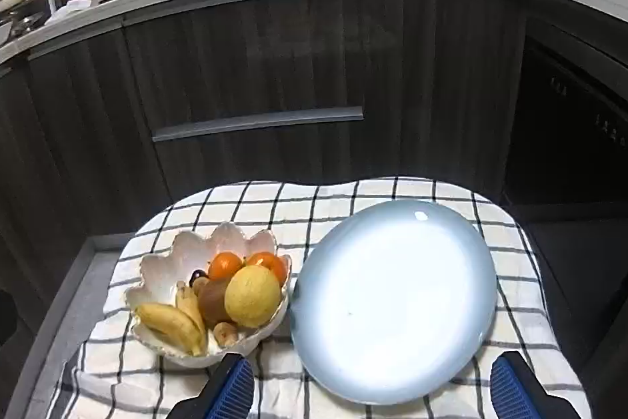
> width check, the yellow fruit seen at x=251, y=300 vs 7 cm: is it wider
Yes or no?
no
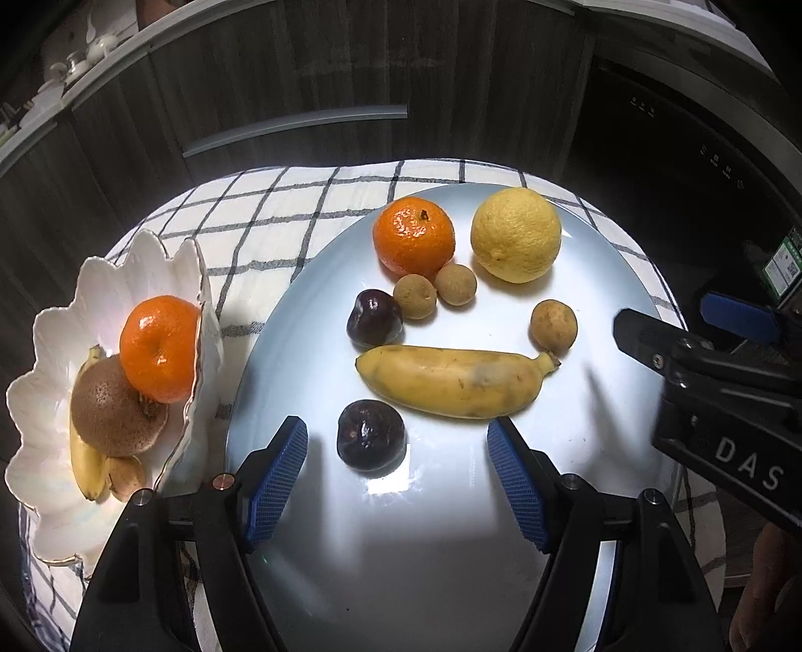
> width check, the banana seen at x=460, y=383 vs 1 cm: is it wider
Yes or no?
yes
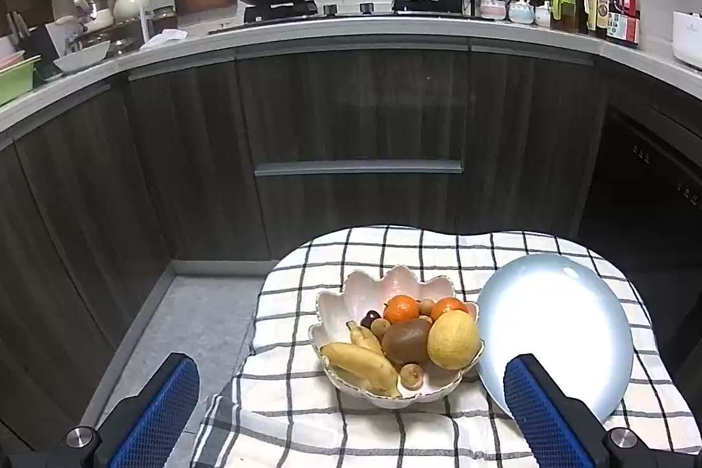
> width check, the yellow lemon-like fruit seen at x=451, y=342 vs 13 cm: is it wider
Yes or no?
no
